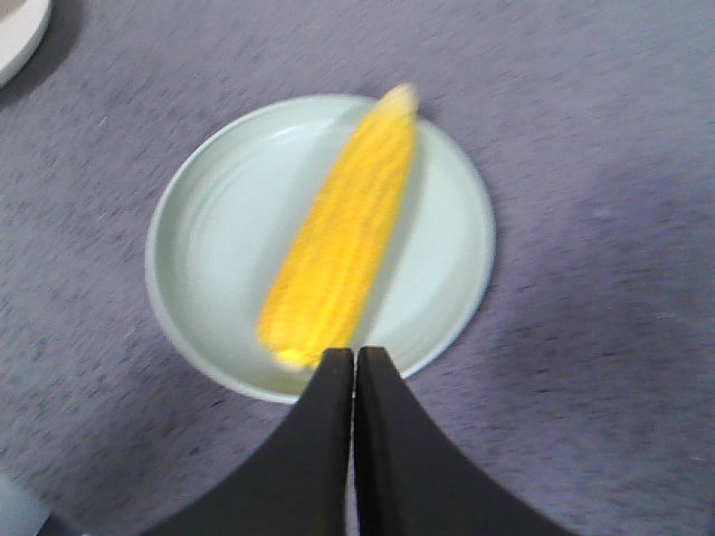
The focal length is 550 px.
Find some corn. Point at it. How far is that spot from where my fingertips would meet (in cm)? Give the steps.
Where the fingertips would meet: pixel (357, 386), depth ~ 12.0 cm
Corn: pixel (314, 304), depth ~ 27.5 cm
Forward = object depth - fingertip depth = 27.5 - 12.0 = 15.5 cm
Right of the fingertips ~ -2.1 cm
Down from the fingertips ~ -0.3 cm
Straight-line distance = sqrt(forward**2 + right**2 + down**2) = sqrt(15.5**2 + (-2.1)**2 + (-0.3)**2) = 15.6 cm
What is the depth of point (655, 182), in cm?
36.6
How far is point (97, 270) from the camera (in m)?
0.337
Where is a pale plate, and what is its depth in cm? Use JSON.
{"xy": [235, 206], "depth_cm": 34.7}
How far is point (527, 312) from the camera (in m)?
0.325
